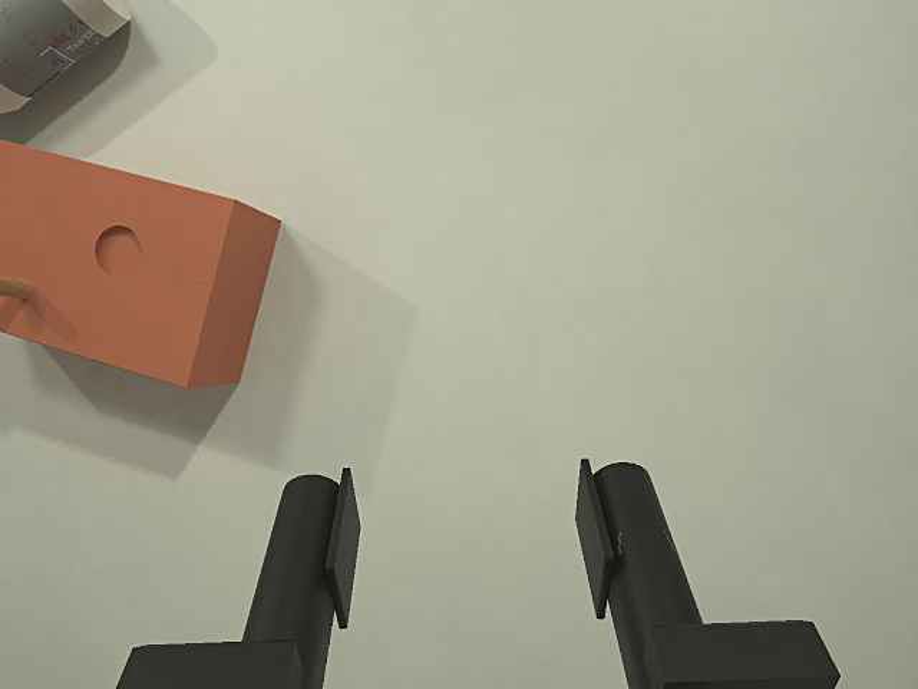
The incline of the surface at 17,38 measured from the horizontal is 38°.
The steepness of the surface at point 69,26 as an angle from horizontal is 64°.
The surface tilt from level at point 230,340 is 90°.
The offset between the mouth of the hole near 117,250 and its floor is 4 millimetres.
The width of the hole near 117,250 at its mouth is 24 millimetres.
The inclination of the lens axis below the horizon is 81°.
